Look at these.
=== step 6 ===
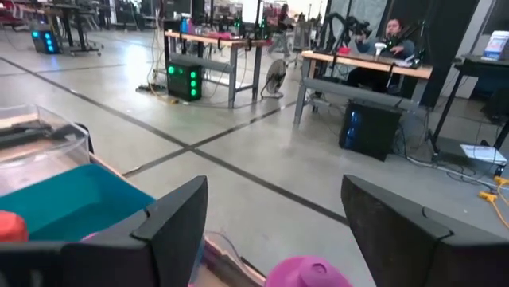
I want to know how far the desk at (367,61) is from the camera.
Approx. 2.44 meters.

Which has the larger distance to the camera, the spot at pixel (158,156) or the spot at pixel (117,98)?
The spot at pixel (117,98).

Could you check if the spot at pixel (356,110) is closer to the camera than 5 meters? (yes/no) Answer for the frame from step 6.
Yes.

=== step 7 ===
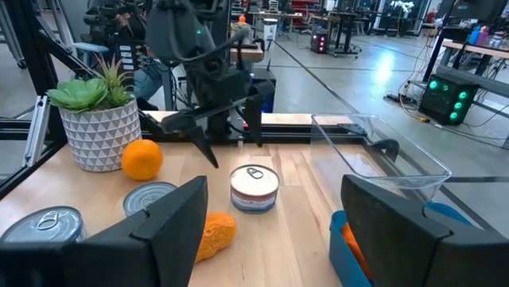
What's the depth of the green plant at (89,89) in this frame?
Approx. 0.47 meters.

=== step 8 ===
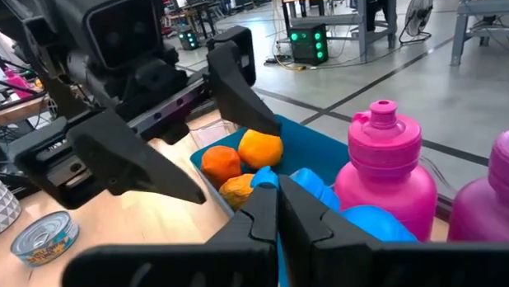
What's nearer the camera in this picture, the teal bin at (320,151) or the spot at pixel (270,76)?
The teal bin at (320,151).

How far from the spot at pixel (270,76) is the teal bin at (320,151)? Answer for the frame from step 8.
Approx. 3.25 meters.

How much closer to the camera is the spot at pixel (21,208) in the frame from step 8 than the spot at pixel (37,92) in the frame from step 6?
2.64 meters.

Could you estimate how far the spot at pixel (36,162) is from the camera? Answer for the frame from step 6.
Approx. 0.37 meters.

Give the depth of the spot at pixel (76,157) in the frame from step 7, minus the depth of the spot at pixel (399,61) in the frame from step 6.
-2.01 meters.

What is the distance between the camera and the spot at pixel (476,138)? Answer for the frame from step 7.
Approx. 2.62 meters.

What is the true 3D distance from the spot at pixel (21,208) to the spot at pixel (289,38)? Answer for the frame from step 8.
Approx. 3.58 meters.

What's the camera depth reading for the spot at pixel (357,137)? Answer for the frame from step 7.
Approx. 0.65 meters.

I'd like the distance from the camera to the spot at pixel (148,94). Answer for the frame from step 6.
Approx. 3.54 meters.

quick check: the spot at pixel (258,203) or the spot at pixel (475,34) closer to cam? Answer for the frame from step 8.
The spot at pixel (258,203).

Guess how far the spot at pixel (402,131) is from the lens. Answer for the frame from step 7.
Approx. 2.68 meters.

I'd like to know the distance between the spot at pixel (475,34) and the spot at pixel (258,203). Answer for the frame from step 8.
Approx. 3.31 meters.

